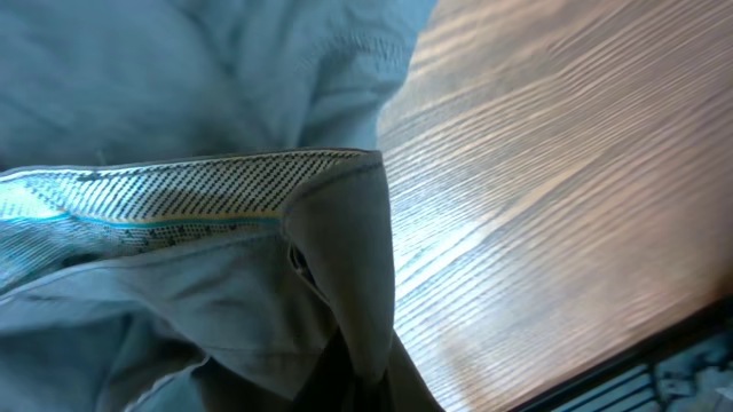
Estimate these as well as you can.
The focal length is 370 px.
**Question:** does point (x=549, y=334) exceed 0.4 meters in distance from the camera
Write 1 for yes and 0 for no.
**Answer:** 0

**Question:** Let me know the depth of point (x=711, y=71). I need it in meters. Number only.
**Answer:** 0.262

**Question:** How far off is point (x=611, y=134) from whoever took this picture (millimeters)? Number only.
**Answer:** 267

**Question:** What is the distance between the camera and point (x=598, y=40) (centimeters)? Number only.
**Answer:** 24.1

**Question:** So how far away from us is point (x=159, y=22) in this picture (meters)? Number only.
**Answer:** 0.193

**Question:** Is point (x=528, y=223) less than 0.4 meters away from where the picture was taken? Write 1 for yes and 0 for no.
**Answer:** 1

